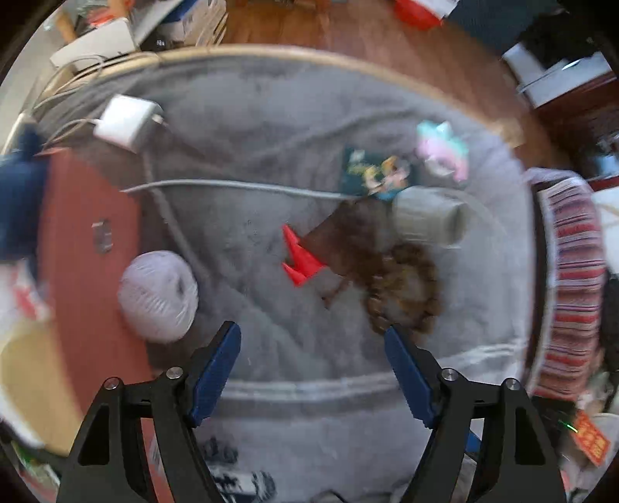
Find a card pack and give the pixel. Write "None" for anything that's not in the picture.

(375, 174)

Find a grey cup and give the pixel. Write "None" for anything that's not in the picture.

(430, 221)

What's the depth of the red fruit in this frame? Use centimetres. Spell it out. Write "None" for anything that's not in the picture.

None

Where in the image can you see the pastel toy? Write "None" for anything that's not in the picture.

(443, 149)

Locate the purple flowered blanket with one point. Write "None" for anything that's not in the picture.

None

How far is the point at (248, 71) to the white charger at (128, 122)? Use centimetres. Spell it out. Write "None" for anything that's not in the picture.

Fourteen centimetres.

